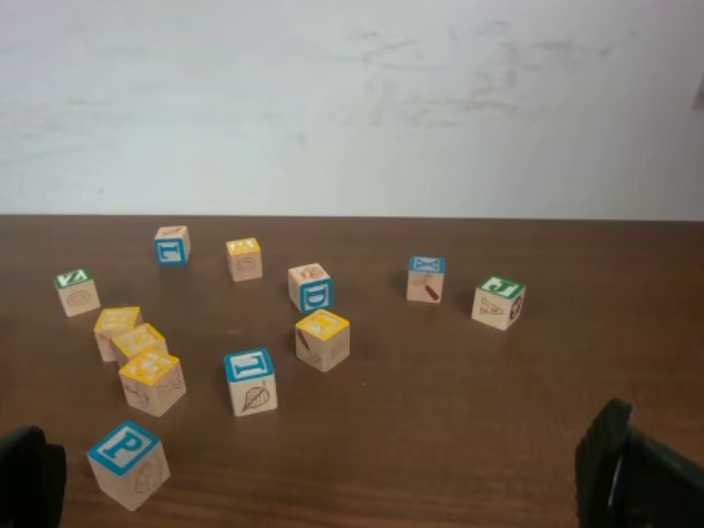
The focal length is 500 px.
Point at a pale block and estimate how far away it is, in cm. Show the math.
Position in the image: (126, 459)
Endpoints: (102, 490), (155, 437)
Size in pixels = sqrt((155 - 102)**2 + (490 - 437)**2) = 75 px
Physical size ~ 4.2 cm
Distance from the camera = focal length * physical size / size in pixels = 500 * 4.2 / 75 = 28.0 cm
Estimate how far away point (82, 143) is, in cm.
62.4
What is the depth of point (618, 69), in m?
0.50
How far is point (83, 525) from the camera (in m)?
0.27
